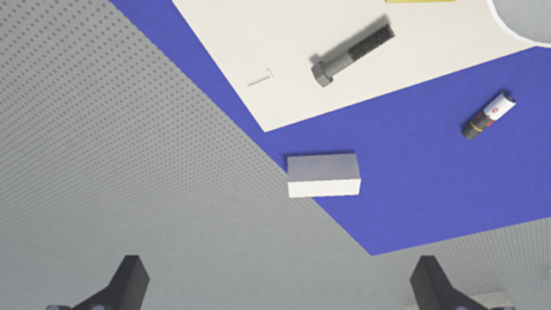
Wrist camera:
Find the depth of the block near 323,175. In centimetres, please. 45.3 cm
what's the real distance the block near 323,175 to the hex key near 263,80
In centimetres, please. 15.9 cm
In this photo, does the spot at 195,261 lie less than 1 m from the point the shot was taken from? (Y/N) N
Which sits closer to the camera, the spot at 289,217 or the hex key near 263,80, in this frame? the hex key near 263,80
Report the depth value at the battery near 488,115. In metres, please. 0.393 m
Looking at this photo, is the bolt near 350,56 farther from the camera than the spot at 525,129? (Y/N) N
